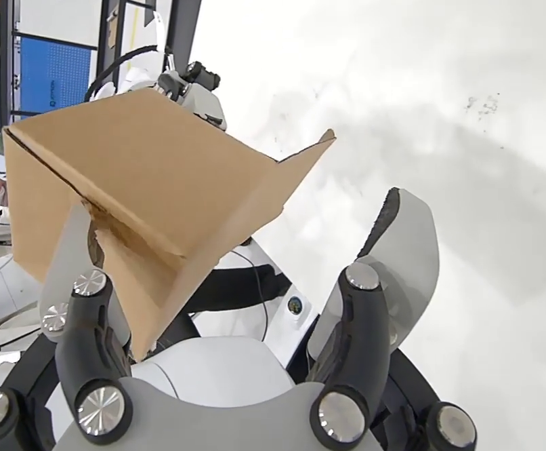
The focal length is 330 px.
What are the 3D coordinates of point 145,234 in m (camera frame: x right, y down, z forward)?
(-0.047, 0.004, 0.114)

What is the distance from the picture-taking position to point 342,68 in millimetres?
378

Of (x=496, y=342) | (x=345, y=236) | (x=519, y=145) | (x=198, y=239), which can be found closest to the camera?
(x=198, y=239)

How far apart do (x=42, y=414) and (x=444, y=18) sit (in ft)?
1.235

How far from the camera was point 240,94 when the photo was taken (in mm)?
548

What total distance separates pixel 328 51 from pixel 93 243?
0.384 meters

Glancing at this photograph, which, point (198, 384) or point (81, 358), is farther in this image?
point (198, 384)

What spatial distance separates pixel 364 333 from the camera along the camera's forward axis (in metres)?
0.080

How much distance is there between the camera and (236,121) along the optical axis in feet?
1.854

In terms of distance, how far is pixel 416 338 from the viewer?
0.342 meters

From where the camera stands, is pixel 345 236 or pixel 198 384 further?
pixel 198 384

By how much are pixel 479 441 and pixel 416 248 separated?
303mm

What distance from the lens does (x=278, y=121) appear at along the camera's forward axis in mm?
475

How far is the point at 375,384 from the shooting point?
7.3cm

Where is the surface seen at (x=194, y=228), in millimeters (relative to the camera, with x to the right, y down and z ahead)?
(-30, 2, 119)

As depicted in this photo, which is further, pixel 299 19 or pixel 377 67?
pixel 299 19

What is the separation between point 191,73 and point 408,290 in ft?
0.607

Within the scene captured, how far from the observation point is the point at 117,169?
0.123 metres

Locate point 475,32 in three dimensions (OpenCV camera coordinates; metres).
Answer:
(0.171, -0.161, 0.268)

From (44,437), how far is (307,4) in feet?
1.609

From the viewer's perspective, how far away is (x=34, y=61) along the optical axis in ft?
9.339

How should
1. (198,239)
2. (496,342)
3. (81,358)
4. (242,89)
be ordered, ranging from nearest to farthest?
(81,358), (198,239), (496,342), (242,89)

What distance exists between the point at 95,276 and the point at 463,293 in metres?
0.308
